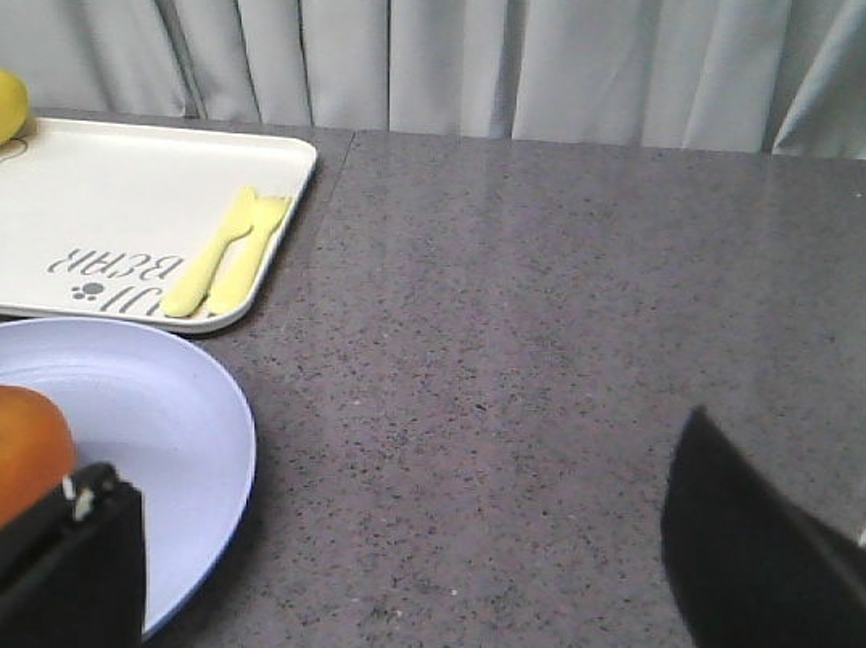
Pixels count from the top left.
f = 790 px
> Taking max over x of the image's centre point and the plate @ (152,407), which would be picked, the object or the centre? Format: JSON
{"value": "the centre"}
> After mirroring the image left-to-right, is the plate @ (152,407) on the right or left side? Format: JSON
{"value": "right"}
